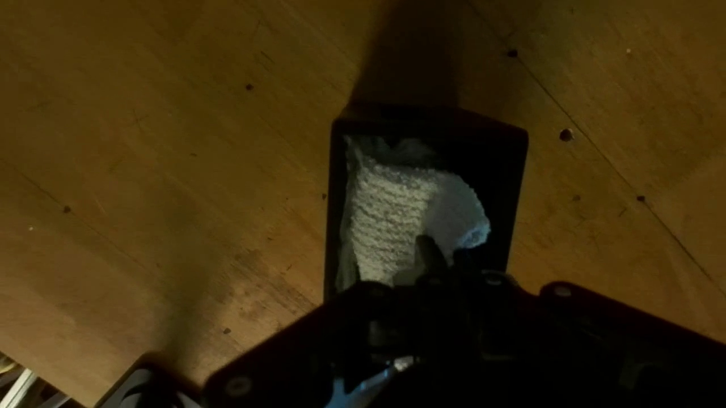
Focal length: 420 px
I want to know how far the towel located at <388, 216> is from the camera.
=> 18.0 centimeters.
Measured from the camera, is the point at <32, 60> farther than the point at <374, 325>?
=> Yes.
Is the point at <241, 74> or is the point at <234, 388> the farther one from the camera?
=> The point at <241, 74>.
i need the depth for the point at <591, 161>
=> 29.8 centimeters.
